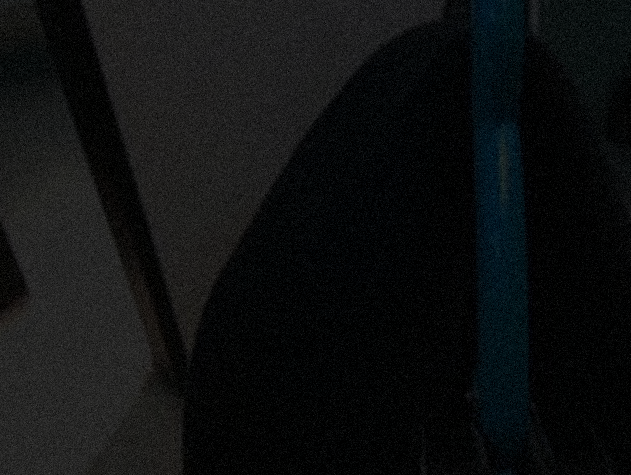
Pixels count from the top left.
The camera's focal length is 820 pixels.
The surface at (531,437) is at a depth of 3.4in.
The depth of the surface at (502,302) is 3.6in.
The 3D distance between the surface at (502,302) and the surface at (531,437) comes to 0.6in.
